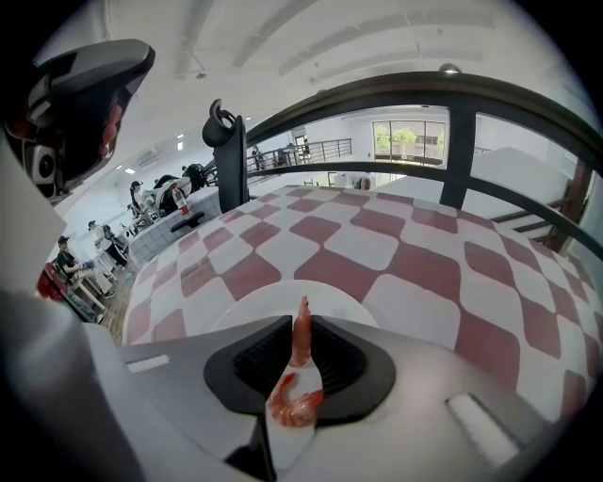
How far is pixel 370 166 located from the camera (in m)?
0.354

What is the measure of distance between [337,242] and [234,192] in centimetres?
55.2

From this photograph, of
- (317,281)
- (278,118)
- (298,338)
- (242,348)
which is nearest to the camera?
(242,348)

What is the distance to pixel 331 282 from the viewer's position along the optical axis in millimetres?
146

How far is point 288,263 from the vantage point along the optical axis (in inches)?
7.28

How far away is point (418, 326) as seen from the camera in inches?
3.45

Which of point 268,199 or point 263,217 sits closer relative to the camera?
point 263,217

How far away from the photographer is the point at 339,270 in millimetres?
157

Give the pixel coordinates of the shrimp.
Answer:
[294, 411]

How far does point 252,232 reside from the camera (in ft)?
0.908

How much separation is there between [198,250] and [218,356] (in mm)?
286

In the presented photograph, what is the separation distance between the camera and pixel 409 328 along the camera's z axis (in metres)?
0.089

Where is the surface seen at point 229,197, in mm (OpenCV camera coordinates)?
(-351, -227, 631)

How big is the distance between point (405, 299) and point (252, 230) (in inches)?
10.91

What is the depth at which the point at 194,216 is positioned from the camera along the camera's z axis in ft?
2.515

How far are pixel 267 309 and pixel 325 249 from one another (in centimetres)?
10.7

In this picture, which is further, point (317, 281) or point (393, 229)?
point (393, 229)

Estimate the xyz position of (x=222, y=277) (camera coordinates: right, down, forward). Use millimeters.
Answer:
(-114, 49, 188)
